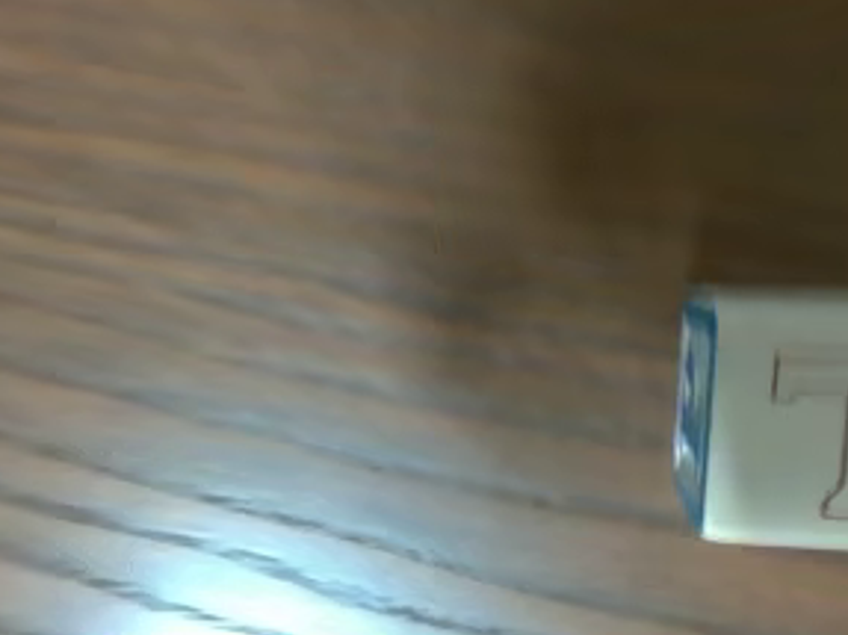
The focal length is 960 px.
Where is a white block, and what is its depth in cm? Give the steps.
Pixel: (825, 388)
Edges: (815, 548), (833, 295)
Size in pixels = sqrt((833 - 815)^2 + (548 - 295)^2) = 254 px
Physical size ≈ 3.1 cm
Depth = focal length * physical size / size in pixels = 960 * 3.1 / 254 = 11.7 cm
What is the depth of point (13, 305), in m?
0.157
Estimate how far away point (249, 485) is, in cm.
15.8
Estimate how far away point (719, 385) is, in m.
0.117
